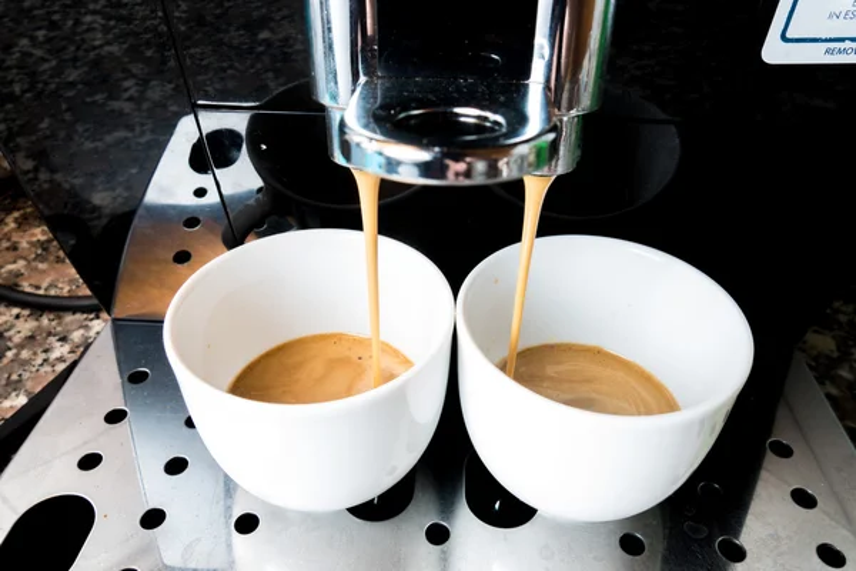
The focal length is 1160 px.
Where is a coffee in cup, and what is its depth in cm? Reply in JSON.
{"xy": [317, 370], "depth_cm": 29.9}
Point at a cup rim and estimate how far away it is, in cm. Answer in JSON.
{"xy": [592, 414], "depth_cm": 24.0}
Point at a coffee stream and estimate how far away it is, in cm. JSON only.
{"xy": [371, 260], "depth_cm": 27.0}
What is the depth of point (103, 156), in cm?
29.7
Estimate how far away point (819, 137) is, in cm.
27.3
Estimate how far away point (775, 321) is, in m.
0.31
